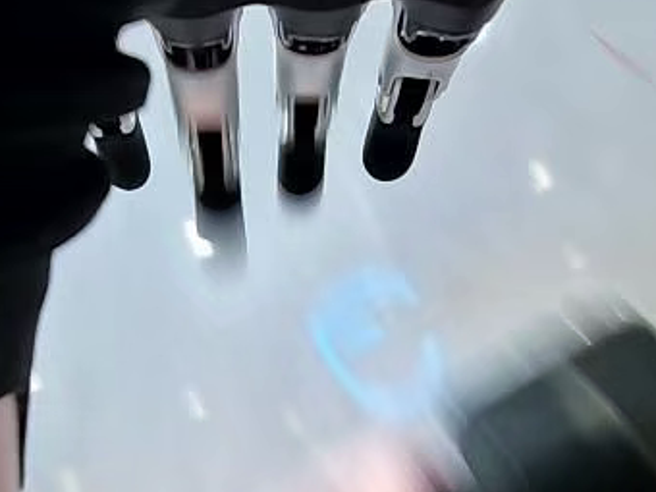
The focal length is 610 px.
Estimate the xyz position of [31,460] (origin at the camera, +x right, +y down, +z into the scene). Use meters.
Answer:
(-0.210, 0.151, 0.398)

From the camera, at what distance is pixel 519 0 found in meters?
0.33

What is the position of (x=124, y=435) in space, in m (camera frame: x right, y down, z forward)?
(-0.127, 0.118, 0.359)

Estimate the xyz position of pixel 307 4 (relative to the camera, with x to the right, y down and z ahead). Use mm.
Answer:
(-4, -36, 97)

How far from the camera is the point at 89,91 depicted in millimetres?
62

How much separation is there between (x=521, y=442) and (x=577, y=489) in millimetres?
19

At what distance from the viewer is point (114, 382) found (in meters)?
0.38

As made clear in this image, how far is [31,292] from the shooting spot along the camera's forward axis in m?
0.07

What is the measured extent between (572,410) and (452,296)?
4.14 inches

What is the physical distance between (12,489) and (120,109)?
5.0cm

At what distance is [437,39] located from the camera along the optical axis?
140mm

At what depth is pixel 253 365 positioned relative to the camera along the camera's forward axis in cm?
32.9

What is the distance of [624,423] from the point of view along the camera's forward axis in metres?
0.18

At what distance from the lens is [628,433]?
0.585ft

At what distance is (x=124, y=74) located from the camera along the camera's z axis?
0.07 meters
